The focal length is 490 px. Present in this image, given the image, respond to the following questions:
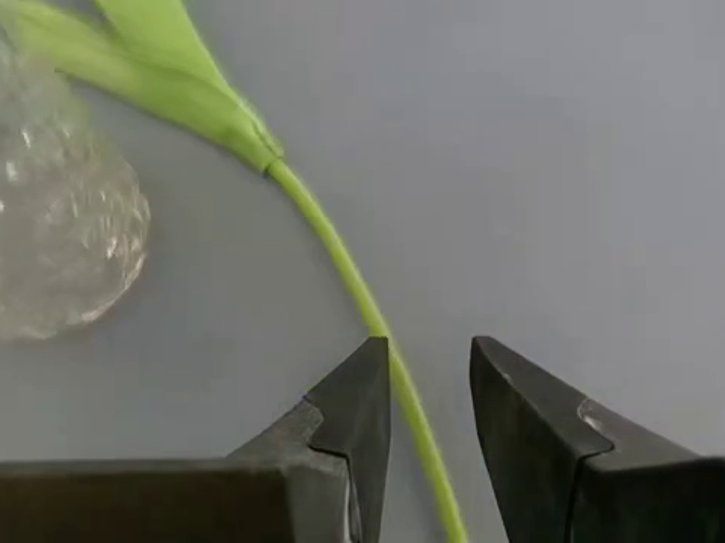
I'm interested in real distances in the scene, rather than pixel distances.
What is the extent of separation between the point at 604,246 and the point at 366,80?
89 millimetres

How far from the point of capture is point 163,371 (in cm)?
12.2

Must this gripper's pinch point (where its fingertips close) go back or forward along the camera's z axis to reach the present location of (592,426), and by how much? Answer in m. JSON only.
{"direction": "back", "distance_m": 0.045}

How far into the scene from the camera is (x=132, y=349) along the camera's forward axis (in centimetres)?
12.2

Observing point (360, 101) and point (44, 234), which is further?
point (360, 101)

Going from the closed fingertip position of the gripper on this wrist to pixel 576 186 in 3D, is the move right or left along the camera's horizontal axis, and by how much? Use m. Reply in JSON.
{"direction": "right", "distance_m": 0.052}

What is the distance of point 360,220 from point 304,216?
16 mm

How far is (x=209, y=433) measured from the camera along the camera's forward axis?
12.1 cm

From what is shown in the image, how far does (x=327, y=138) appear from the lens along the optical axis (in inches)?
5.56

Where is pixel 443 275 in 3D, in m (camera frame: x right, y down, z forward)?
(0.023, 0.001, 0.138)

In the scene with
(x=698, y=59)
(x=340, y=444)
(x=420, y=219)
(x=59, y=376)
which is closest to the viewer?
(x=340, y=444)

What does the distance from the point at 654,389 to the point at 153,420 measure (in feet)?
0.458

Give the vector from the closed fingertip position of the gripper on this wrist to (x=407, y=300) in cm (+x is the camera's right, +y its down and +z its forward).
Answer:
(-0.3, -1.2, 2.6)

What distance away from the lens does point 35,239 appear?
0.119 m

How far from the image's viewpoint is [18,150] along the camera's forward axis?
0.120 meters

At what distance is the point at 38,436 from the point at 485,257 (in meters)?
0.122

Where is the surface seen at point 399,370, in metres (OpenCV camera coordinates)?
(0.010, 0.026, 0.128)

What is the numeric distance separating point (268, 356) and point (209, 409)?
0.019 meters

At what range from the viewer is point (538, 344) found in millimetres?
138

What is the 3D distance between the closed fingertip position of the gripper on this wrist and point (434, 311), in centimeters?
2.9

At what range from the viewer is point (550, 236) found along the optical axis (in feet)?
0.479

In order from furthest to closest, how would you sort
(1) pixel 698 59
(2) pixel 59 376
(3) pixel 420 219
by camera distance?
(1) pixel 698 59
(3) pixel 420 219
(2) pixel 59 376

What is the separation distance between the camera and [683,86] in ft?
0.545

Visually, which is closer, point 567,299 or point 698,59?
point 567,299

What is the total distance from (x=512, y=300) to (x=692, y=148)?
8.9cm

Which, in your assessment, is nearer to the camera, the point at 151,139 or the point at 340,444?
the point at 340,444

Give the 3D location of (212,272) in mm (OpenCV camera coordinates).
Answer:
(-39, 0, 129)
